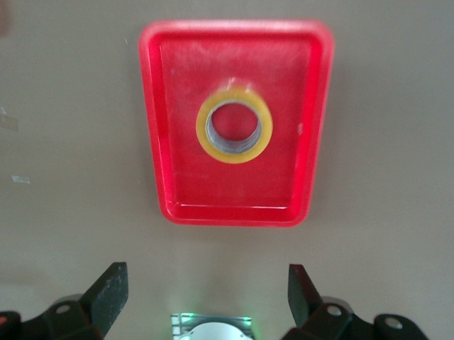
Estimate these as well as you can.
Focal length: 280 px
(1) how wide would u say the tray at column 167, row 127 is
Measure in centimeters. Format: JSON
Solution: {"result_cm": 27.0}
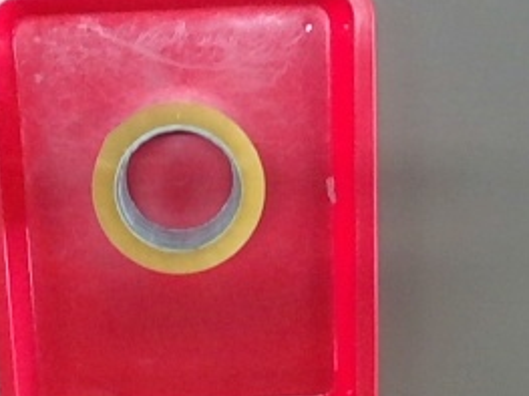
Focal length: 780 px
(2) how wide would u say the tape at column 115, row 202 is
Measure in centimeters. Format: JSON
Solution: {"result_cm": 11.3}
